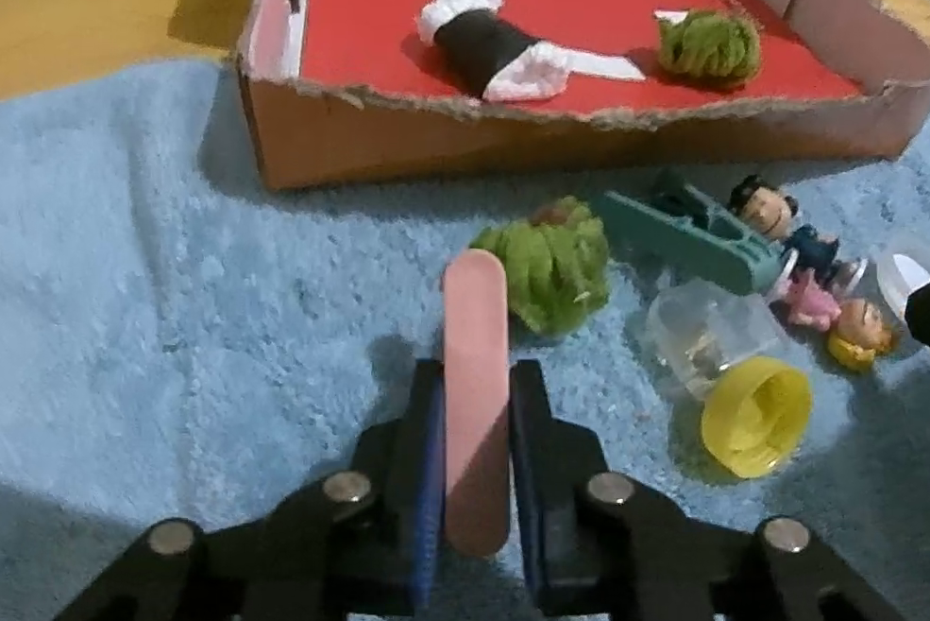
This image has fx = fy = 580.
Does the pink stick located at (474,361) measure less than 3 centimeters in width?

yep

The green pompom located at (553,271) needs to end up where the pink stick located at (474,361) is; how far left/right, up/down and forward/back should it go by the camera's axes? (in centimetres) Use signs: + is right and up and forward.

[-1.9, -1.5, -3.0]

